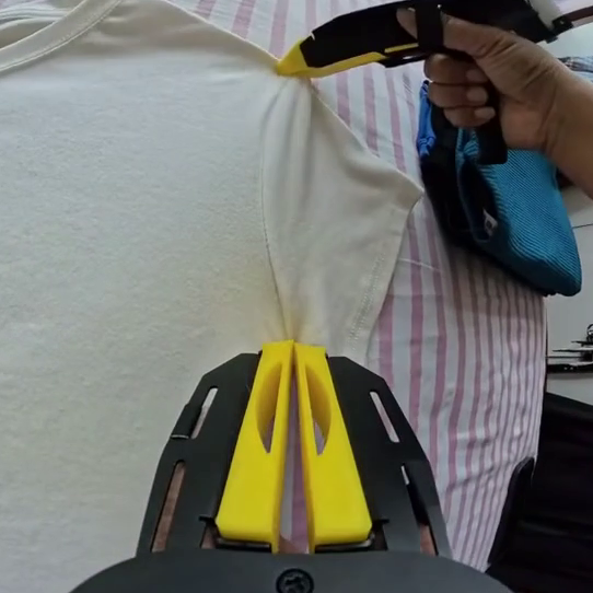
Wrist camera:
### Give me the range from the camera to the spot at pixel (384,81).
33.2cm

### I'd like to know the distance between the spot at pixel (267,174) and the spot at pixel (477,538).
54.0cm

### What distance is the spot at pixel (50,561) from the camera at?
9.3cm

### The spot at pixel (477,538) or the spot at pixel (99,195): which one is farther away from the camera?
the spot at pixel (477,538)

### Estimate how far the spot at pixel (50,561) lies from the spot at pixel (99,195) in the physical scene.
21.4cm

